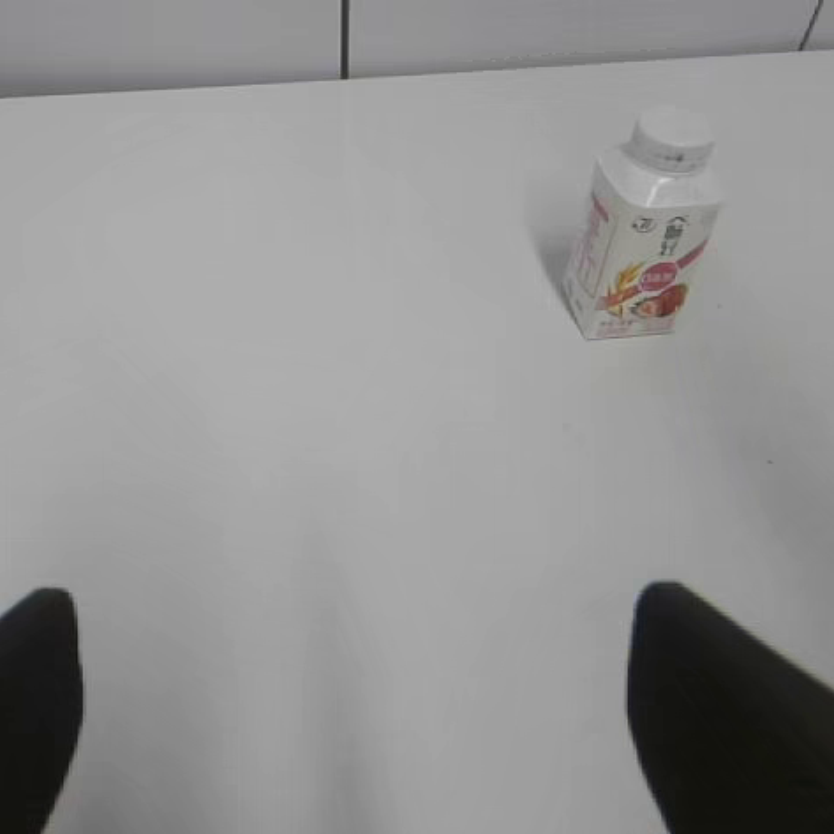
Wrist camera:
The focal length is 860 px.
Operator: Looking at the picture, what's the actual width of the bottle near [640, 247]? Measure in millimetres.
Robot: roughly 58 mm
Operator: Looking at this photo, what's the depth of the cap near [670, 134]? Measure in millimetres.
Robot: roughly 405 mm
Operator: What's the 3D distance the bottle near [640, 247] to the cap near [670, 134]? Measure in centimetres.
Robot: roughly 5.4 cm
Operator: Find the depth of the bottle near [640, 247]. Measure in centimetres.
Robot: roughly 42.9 cm
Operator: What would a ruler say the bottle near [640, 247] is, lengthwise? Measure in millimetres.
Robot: roughly 119 mm
